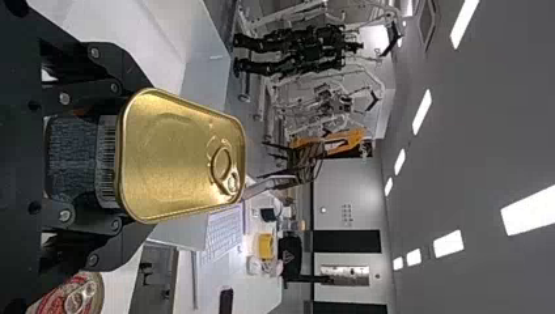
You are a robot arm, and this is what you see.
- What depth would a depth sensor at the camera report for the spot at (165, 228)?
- 38.7cm
